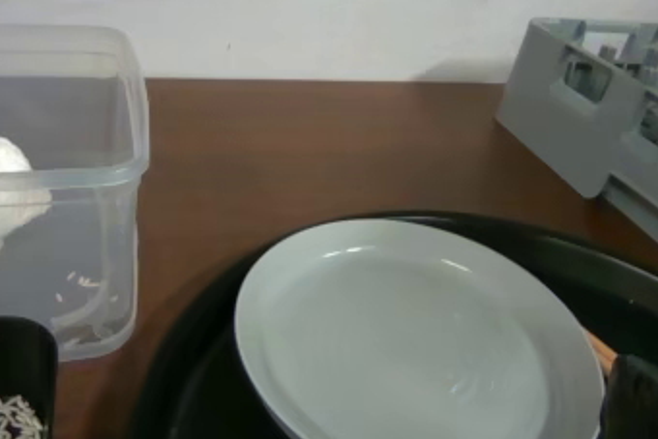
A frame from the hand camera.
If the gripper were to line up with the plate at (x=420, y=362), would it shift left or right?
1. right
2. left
1

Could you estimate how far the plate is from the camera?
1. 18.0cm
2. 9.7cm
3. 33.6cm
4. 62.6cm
3

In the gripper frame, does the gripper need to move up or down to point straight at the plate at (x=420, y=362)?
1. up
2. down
2

